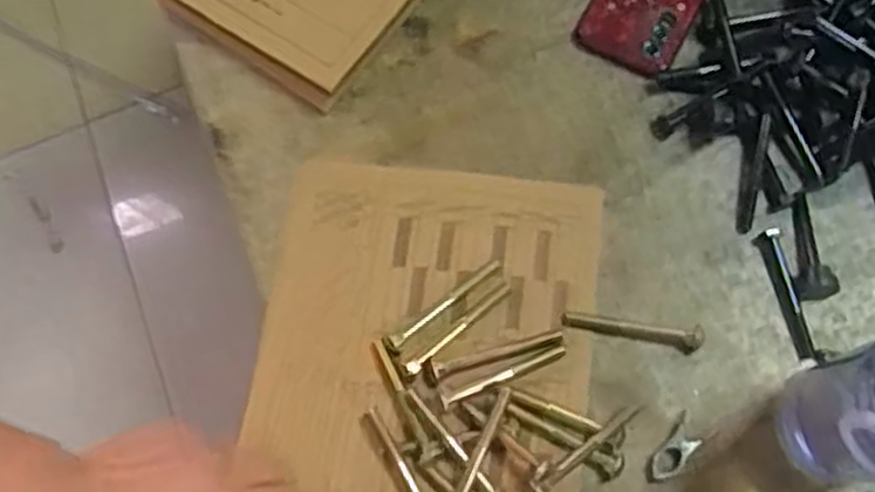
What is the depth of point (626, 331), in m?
0.590
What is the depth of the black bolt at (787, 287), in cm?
60.8
